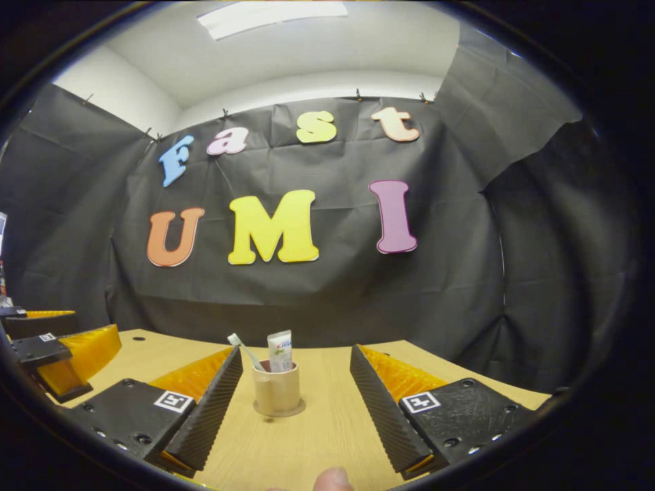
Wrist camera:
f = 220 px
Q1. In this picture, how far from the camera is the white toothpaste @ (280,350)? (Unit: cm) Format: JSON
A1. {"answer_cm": 30.1}

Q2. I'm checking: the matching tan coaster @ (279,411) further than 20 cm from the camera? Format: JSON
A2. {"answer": true}

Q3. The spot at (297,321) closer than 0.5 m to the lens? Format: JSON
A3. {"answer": false}

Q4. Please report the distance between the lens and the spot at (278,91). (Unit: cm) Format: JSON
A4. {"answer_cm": 160.8}

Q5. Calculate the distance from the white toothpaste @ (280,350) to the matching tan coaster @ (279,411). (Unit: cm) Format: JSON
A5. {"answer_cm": 14.8}

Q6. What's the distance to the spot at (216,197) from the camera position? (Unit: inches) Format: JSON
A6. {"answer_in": 35.4}

